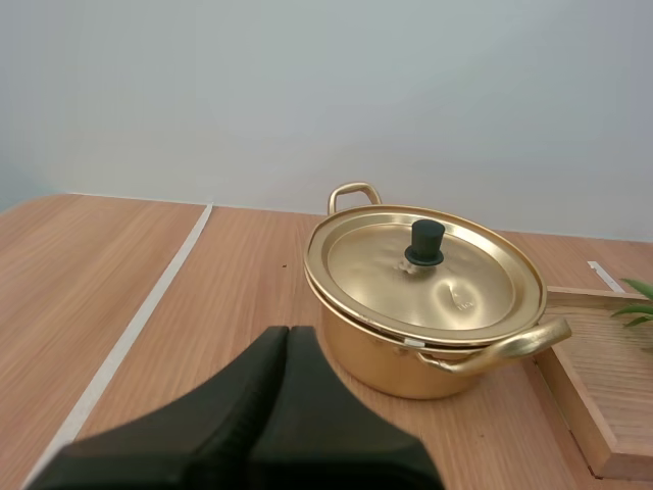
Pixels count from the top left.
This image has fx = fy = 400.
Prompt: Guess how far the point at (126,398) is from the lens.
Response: approximately 26 centimetres

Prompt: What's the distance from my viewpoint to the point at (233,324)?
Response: approximately 32 centimetres

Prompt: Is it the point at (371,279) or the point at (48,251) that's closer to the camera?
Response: the point at (371,279)

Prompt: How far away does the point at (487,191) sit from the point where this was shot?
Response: approximately 47 centimetres

